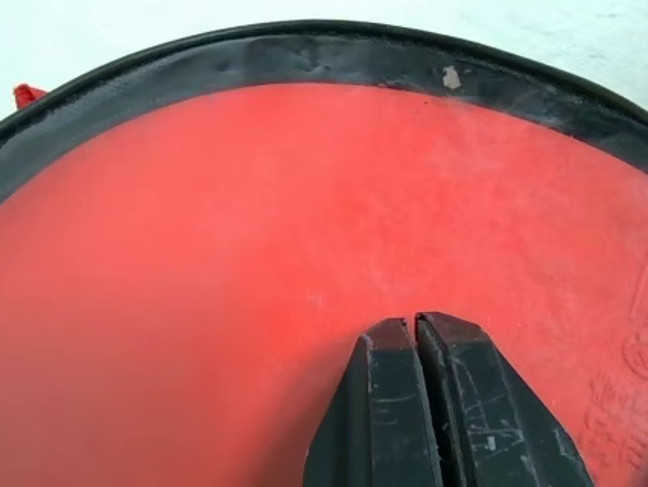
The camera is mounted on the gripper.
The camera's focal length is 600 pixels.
Along the viewing direction, how far away is the spot at pixel (396, 116)?

141 mm.

How far would I have to move to get from the spot at pixel (396, 116) to the spot at pixel (99, 327) in a straight line?

79 mm.

Could you work out the distance between the spot at pixel (533, 125) and the spot at pixel (435, 378)?

86 mm.

